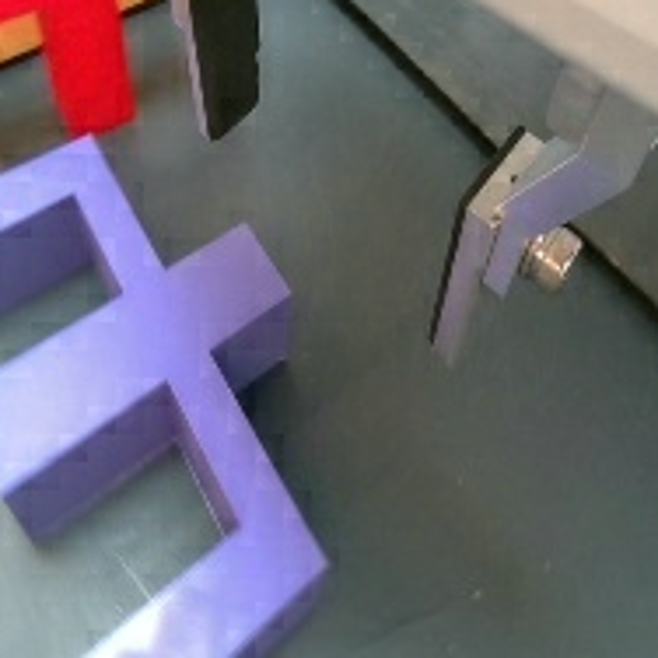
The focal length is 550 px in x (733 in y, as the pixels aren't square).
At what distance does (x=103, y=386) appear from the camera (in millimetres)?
164

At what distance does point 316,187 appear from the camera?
0.26 metres

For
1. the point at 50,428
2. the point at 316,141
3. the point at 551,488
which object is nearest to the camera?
the point at 50,428

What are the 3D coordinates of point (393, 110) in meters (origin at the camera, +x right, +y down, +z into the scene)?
(0.034, -0.087, 0.289)

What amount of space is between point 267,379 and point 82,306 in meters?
0.08

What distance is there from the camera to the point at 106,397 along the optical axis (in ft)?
0.53

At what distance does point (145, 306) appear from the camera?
0.587 ft

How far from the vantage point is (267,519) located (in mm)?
153

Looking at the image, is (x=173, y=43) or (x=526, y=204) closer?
(x=526, y=204)

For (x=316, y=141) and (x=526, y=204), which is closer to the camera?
(x=526, y=204)

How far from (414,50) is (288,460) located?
0.19 m

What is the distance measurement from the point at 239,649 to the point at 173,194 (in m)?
0.16

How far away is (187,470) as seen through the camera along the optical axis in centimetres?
18.8

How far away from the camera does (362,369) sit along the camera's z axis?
0.706 ft

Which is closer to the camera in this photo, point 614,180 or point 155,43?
point 614,180

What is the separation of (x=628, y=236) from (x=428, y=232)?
3.38 inches

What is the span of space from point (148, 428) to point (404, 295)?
4.45 inches

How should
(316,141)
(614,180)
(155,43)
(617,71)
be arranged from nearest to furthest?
(617,71)
(614,180)
(316,141)
(155,43)

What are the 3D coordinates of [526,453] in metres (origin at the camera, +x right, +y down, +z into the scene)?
(0.074, 0.035, 0.208)

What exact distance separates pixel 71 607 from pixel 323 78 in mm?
224

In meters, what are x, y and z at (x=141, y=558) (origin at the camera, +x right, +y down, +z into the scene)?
(-0.060, 0.055, 0.173)

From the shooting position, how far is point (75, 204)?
0.657 ft

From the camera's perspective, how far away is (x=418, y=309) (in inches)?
9.12
